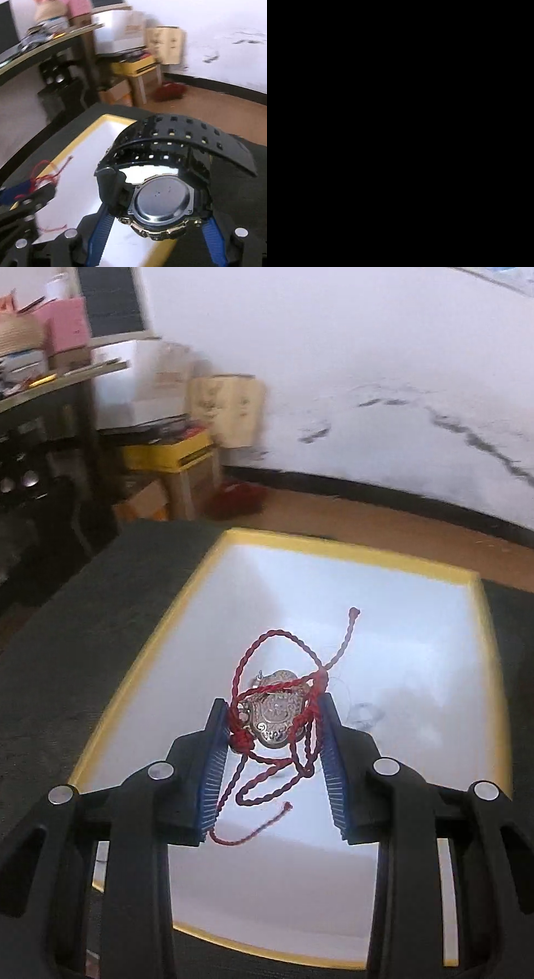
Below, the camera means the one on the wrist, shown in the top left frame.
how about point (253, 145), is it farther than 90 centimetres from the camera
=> no
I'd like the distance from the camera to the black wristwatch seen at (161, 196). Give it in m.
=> The depth is 0.098 metres.
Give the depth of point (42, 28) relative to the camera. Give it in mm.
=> The camera is 869 millimetres from point (42, 28).
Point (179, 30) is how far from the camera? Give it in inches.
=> I'd say 51.2 inches.
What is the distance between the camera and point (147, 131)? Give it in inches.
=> Estimated at 3.5 inches.
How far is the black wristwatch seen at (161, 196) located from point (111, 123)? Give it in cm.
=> Somewhere around 31.0 centimetres.
